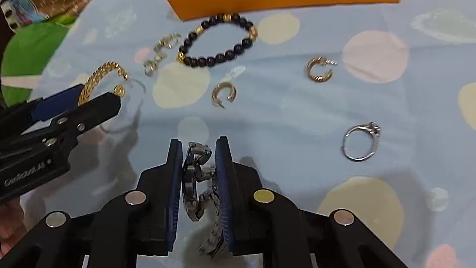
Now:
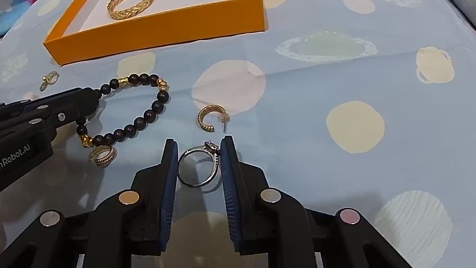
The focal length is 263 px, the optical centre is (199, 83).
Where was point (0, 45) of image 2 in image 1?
[93, 2]
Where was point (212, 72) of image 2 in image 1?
[358, 39]
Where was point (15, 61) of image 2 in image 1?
[118, 17]
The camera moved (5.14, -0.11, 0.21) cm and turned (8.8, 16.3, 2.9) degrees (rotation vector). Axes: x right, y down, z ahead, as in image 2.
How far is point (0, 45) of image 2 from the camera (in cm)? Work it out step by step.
Match in image 1: (93, 2)
Lens distortion: too large to triangulate
Depth by eye ≈ 37.0 cm
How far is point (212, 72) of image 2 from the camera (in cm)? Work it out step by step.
Match in image 1: (358, 39)
Lens distortion: too large to triangulate
Depth by eye ≈ 18.4 cm
